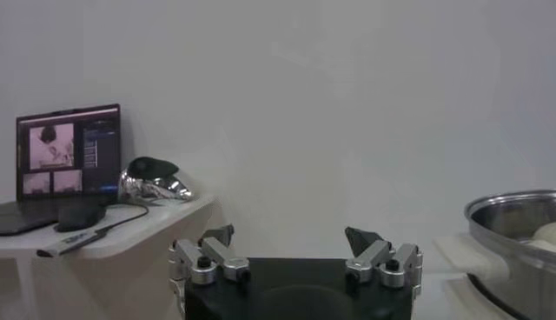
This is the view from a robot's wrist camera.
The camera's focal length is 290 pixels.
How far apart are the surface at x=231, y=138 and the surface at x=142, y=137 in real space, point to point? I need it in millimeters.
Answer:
256 mm
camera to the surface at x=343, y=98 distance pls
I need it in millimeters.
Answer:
642 mm
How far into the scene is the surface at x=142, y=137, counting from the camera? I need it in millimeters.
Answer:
763 mm
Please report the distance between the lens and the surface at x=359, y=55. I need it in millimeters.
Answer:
628 mm
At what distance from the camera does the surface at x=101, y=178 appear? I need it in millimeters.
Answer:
758 mm
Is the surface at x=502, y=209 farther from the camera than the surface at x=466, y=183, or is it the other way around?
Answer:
the surface at x=466, y=183
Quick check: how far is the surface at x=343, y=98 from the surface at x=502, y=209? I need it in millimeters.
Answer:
363 mm
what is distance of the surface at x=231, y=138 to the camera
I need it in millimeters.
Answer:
707 mm
